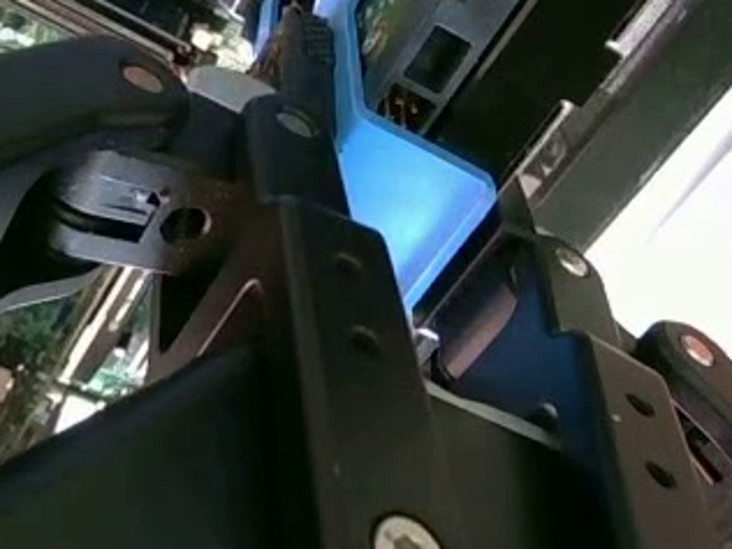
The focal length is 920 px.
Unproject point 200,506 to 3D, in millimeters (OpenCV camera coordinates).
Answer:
(-12, 17, 68)

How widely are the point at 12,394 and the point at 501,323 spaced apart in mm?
366

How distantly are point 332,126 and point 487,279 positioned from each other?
0.030 meters

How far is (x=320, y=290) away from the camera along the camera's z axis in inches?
3.32

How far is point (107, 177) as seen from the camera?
0.323 ft

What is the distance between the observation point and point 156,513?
0.066 metres

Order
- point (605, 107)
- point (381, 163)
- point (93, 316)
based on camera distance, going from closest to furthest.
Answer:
point (381, 163), point (605, 107), point (93, 316)

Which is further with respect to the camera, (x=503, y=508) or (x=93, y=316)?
(x=93, y=316)

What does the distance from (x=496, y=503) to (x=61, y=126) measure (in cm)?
5.5

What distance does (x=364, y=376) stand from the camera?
0.078 meters

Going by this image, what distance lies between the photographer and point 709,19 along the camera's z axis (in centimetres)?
19.1

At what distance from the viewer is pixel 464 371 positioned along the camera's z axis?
12.6 centimetres

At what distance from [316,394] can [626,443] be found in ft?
0.107

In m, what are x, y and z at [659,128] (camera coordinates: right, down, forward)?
(0.065, -0.033, 0.206)

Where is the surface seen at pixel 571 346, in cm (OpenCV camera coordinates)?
(2.2, 0.8, 10.3)

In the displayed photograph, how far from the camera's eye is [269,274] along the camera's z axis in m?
0.088

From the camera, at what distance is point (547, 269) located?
12.0 cm

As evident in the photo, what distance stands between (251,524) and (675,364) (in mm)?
66

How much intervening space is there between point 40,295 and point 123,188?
0.015 meters

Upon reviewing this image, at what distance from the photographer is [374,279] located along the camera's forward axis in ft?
0.295

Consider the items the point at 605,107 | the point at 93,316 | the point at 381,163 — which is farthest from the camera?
the point at 93,316

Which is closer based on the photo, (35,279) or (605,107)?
(35,279)

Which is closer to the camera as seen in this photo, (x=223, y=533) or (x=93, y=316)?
(x=223, y=533)
